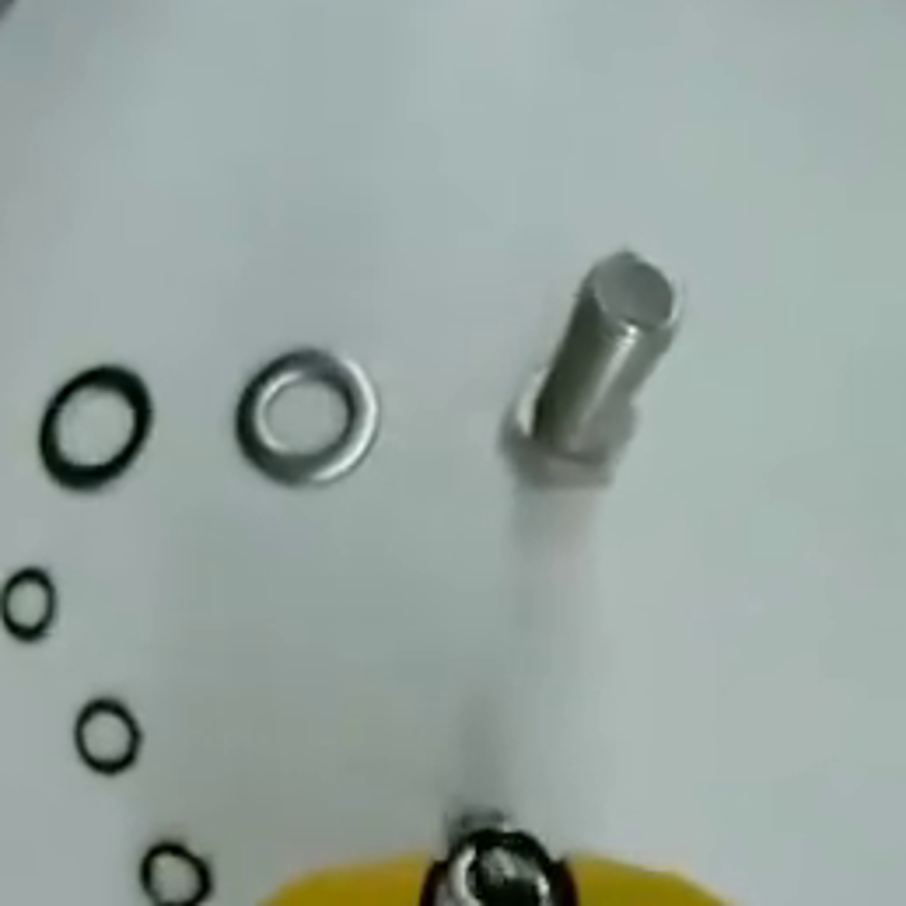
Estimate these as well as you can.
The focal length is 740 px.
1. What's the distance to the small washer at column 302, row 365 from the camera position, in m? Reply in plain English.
The small washer at column 302, row 365 has a depth from the camera of 0.184 metres.
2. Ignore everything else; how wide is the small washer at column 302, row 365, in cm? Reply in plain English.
The small washer at column 302, row 365 is roughly 3.6 centimetres across.
